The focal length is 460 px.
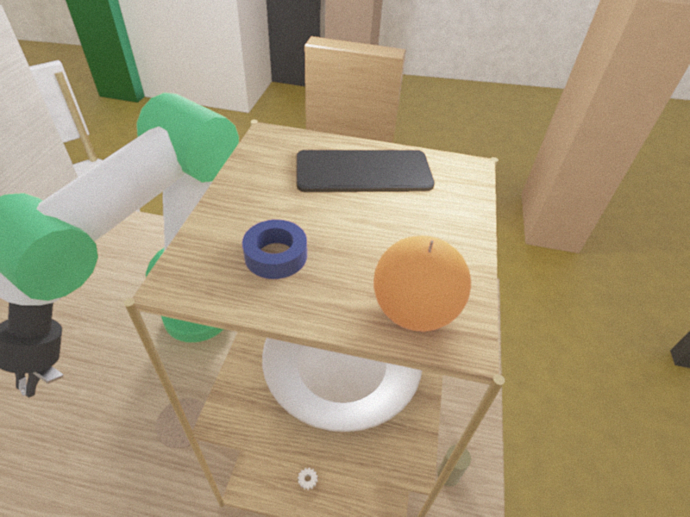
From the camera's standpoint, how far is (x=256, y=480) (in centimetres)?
76.1

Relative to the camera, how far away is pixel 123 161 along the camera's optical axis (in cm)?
66.6

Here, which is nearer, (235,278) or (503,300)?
(235,278)

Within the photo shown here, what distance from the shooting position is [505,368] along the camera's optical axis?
1817 millimetres

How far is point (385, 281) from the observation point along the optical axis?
0.333m

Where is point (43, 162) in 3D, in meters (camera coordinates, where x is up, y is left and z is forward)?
(0.222, 0.694, 1.071)

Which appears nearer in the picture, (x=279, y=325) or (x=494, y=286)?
(x=279, y=325)

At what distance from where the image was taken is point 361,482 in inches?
30.21

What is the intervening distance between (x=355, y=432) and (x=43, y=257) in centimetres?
45.1

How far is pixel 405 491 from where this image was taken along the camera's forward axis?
0.760 meters

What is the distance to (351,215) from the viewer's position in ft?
1.495

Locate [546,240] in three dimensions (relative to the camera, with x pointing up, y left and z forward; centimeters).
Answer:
(8.6, -98.4, 227.3)

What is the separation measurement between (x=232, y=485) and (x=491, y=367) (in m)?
0.579

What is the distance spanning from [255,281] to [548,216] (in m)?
2.066

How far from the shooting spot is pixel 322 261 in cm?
41.1

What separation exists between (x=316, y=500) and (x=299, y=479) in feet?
0.136

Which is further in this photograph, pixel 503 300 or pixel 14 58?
pixel 503 300
